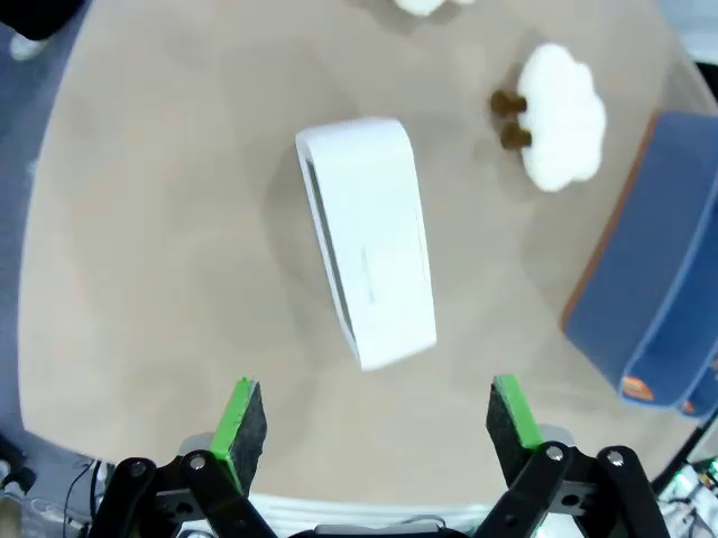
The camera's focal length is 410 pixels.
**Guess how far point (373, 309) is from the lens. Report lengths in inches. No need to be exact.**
Maybe 8 in.

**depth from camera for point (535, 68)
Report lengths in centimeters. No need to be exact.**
About 22 cm.

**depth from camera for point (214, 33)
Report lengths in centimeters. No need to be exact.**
Roughly 19 cm.

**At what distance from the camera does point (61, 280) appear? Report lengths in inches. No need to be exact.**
Approximately 9 in.

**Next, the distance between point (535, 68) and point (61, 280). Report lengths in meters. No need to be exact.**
Around 0.34 m.

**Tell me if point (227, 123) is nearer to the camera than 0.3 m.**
yes

